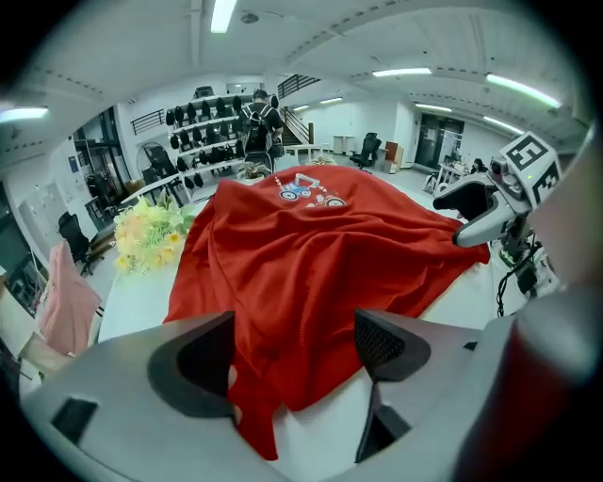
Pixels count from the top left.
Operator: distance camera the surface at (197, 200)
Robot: 2.43 m
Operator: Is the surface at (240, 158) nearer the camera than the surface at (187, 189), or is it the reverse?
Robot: The surface at (187, 189)
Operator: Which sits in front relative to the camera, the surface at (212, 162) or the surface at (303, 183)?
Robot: The surface at (303, 183)
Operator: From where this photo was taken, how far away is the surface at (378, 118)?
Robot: 3.52 m
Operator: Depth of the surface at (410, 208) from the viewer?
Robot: 0.23 m
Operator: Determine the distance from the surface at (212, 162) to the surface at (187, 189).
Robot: 0.68 m
